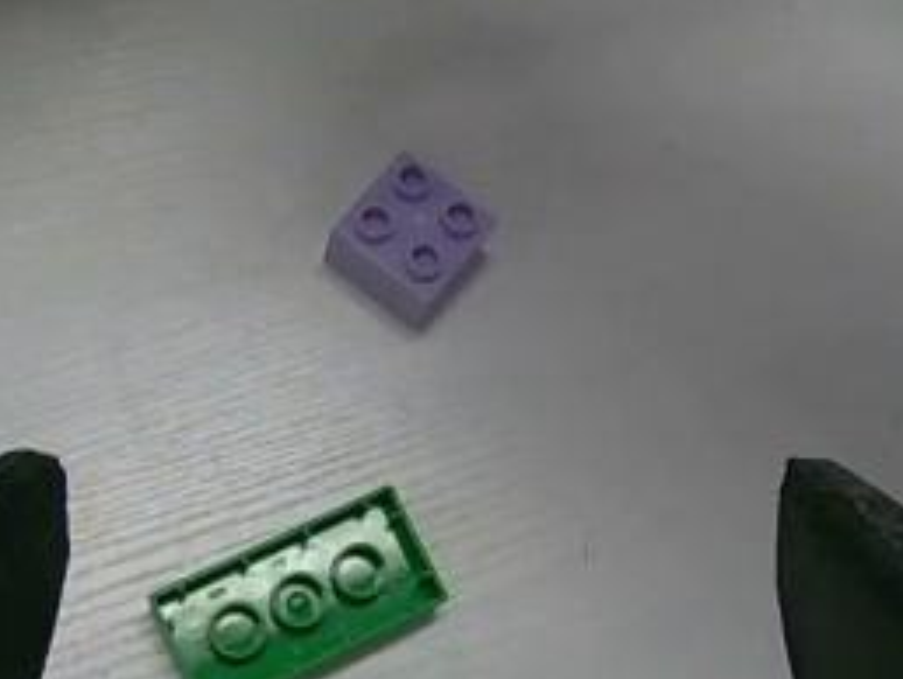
[request] Given a 60 millimetres finger opening, is the small green brick located at (316, 596) too wide? (yes/no)
[reply] no
[request] Tell me which way the small green brick located at (316, 596) should move sideways to be centred in the frame.
[reply] right
